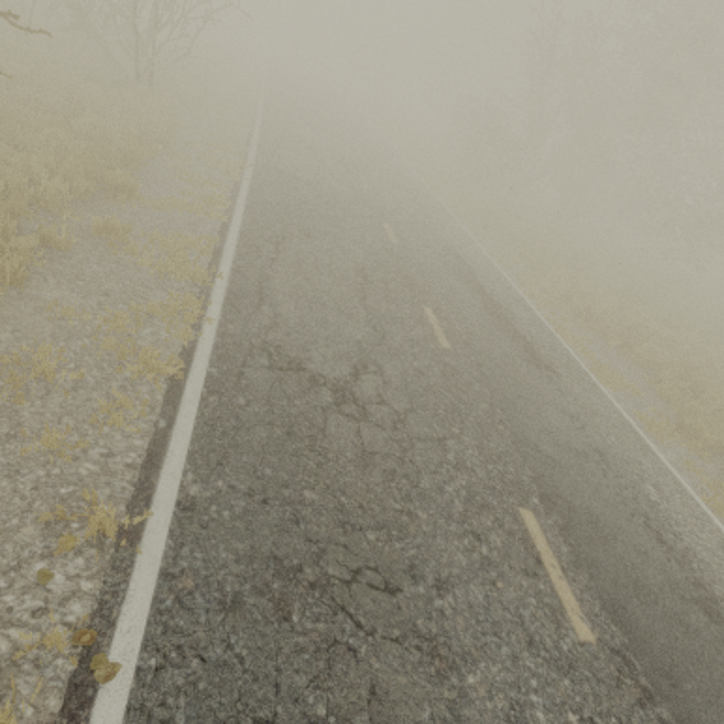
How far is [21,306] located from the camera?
21.1 ft

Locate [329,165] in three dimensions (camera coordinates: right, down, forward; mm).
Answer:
(-1073, -6358, 18702)

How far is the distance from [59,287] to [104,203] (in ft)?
10.6

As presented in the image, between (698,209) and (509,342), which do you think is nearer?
(509,342)

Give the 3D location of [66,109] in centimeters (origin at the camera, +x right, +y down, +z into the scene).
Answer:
(-636, -545, 1230)

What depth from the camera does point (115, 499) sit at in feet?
15.8

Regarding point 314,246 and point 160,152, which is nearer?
point 314,246

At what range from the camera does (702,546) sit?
25.2 feet

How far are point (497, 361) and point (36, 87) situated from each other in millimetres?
11270

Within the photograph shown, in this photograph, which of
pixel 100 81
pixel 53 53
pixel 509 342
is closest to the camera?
pixel 509 342

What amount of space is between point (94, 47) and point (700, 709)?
75.9 feet

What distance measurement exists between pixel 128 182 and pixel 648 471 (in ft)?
31.1

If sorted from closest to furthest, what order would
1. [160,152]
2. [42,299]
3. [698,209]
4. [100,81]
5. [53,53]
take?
[42,299] → [160,152] → [100,81] → [53,53] → [698,209]

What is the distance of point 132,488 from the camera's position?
4.96m

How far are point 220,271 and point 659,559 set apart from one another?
265 inches

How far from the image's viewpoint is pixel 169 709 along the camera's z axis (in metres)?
3.62

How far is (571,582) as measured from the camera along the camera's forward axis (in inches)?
232

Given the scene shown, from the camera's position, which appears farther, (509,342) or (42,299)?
(509,342)

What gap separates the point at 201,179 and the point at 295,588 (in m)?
10.4

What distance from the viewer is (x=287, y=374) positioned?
23.2 ft

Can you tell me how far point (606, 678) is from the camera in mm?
5074

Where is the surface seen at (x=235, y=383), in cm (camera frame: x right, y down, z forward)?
(-138, 20, 654)

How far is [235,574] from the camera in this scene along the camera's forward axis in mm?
4515
